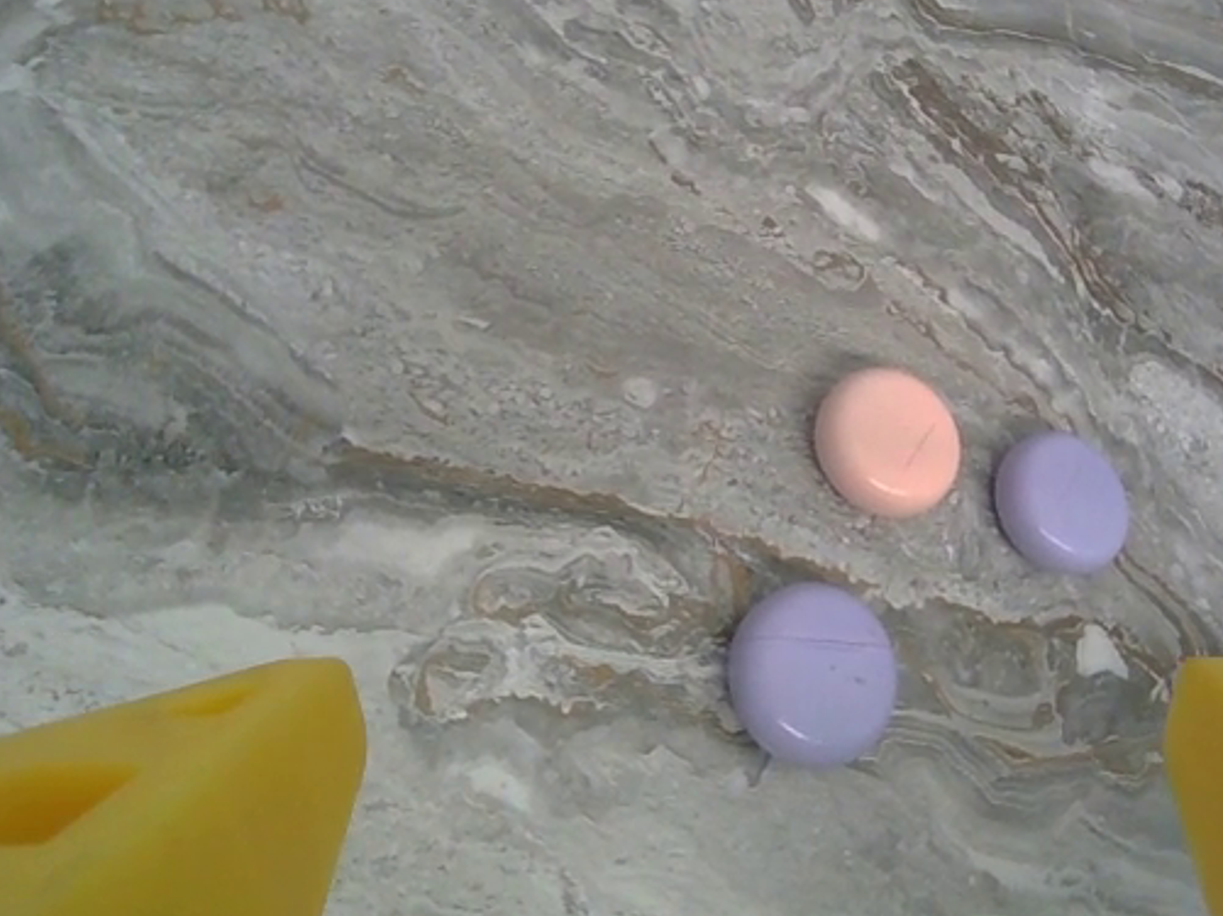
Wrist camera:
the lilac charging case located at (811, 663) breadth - 4.9 cm
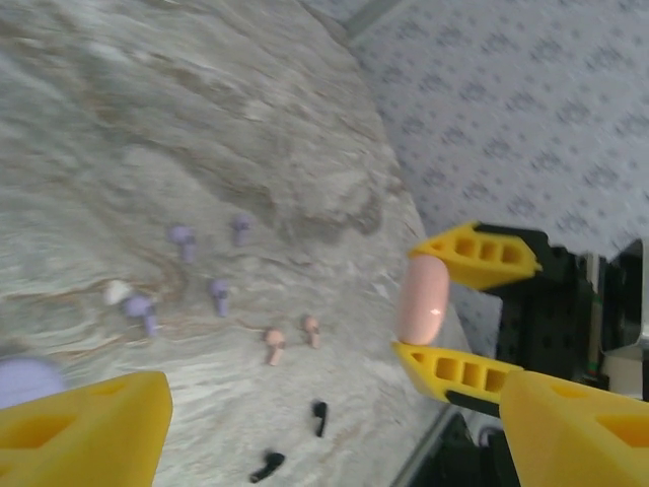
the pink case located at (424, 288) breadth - 2.3 cm
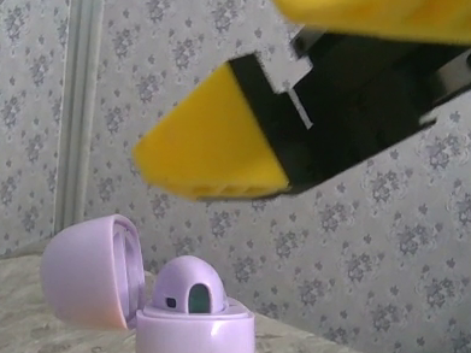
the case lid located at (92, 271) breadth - 1.9 cm
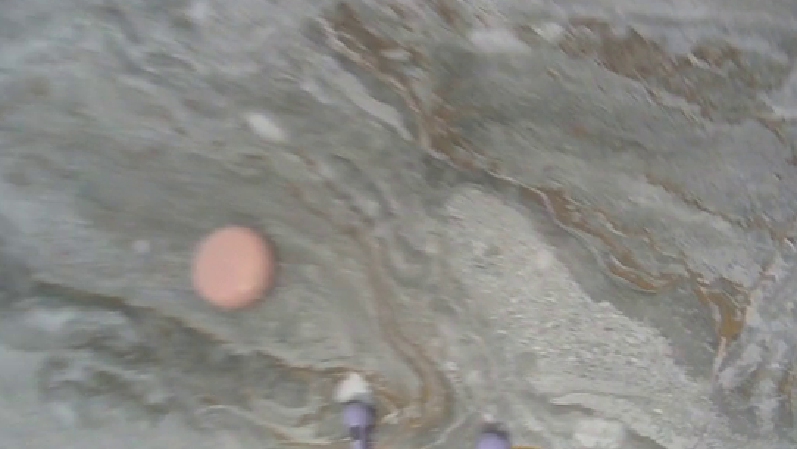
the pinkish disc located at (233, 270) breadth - 4.9 cm
